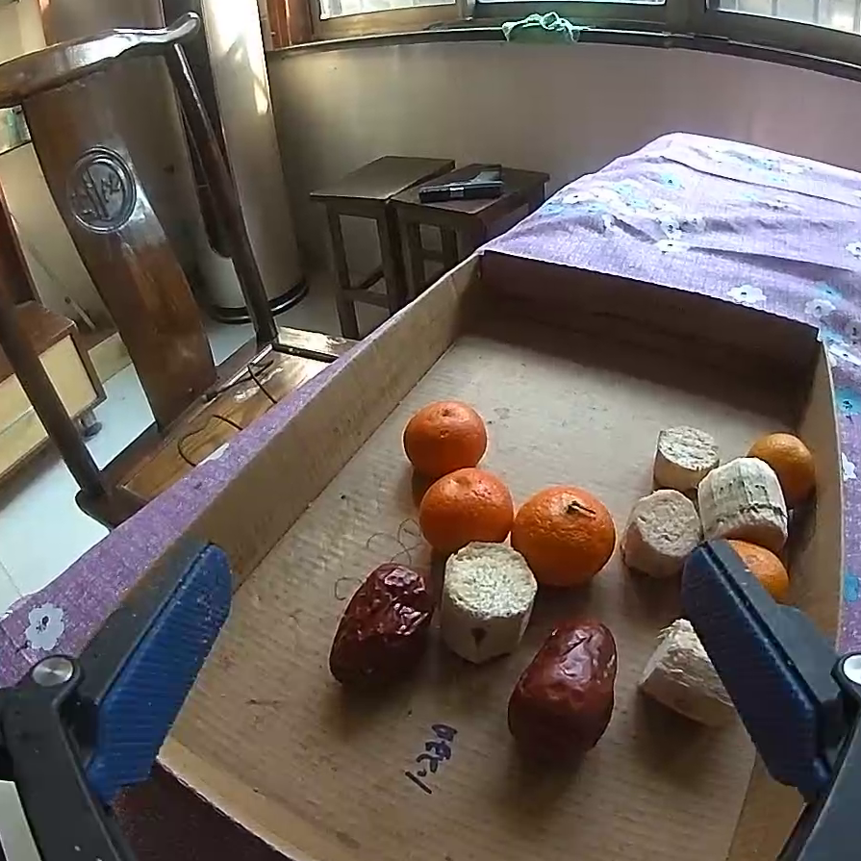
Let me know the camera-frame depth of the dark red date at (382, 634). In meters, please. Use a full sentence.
The camera sees the dark red date at (382, 634) at a depth of 0.164 meters.
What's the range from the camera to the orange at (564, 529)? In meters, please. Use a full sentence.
The range from the camera to the orange at (564, 529) is 0.188 meters.
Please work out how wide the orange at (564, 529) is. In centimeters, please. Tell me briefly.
The breadth of the orange at (564, 529) is about 3.2 centimeters.
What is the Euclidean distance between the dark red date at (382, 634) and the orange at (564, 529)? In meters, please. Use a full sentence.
Measured in 3D, the distance from the dark red date at (382, 634) to the orange at (564, 529) is 0.068 meters.
